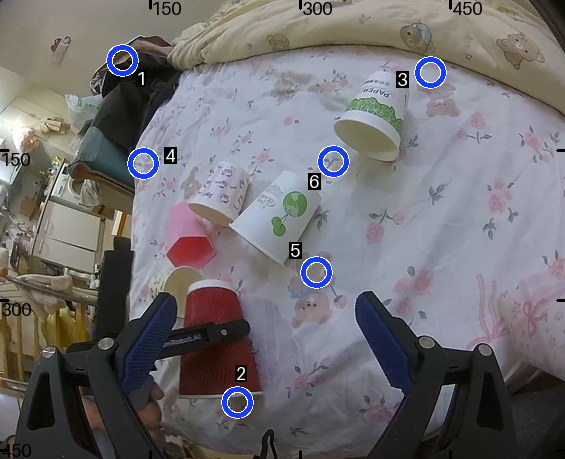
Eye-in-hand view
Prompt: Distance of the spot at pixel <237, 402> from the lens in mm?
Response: 215 millimeters

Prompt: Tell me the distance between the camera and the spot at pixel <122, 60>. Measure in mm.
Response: 774 millimeters

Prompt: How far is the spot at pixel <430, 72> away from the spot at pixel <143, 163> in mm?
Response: 682 millimeters

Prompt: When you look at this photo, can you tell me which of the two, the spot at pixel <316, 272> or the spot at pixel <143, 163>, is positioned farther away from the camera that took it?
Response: the spot at pixel <143, 163>

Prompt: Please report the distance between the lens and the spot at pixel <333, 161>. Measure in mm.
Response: 274 millimeters

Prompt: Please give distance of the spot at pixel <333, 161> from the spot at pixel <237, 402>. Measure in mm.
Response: 311 millimeters

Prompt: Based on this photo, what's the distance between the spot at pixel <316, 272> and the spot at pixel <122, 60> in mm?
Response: 1389 millimeters

